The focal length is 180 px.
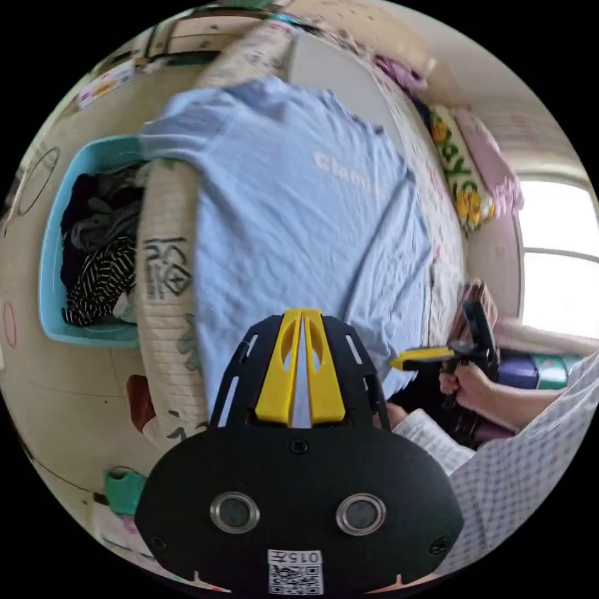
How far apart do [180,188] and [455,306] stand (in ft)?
3.510

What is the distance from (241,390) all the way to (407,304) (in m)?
0.479

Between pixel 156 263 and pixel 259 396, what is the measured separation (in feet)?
0.685

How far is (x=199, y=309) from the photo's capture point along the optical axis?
0.183m

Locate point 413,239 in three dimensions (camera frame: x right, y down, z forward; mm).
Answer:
(328, -175, 435)

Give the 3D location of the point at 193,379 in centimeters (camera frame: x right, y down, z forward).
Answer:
(-13.3, 9.8, 18.5)

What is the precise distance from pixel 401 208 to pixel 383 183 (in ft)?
0.286

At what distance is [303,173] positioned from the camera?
239 millimetres

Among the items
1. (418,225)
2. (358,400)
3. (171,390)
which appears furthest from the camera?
(418,225)

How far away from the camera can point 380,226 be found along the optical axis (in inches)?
13.48

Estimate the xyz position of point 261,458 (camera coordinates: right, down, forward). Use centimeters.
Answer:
(-1.2, 4.8, 4.0)

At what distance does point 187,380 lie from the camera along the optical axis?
7.17 inches

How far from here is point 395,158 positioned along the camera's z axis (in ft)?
1.232

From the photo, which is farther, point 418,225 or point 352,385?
point 418,225

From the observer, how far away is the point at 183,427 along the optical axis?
0.177m

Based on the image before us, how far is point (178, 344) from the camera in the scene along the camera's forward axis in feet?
0.595

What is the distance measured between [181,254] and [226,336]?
0.113 metres

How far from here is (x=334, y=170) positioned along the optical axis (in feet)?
0.886

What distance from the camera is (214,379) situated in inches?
7.34

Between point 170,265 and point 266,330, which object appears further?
point 170,265

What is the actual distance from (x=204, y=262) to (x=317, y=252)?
0.513 feet

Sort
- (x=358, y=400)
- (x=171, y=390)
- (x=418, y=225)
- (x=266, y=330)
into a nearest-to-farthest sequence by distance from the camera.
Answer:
(x=358, y=400)
(x=266, y=330)
(x=171, y=390)
(x=418, y=225)

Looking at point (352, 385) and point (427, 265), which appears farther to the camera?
point (427, 265)
